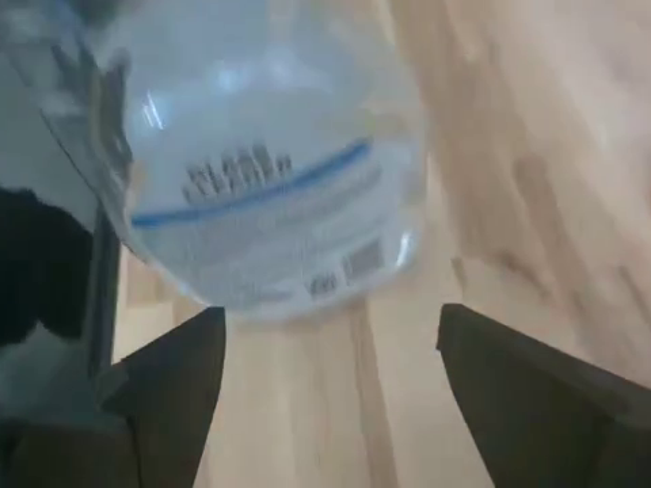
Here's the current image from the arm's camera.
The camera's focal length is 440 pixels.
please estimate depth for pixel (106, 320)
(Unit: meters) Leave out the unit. 0.244
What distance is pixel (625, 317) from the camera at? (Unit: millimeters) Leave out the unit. 206
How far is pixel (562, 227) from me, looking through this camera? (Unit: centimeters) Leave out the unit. 22.9
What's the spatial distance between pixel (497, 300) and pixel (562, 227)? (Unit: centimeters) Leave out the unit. 5.1
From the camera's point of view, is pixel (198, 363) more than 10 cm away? no
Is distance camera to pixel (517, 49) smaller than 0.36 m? yes
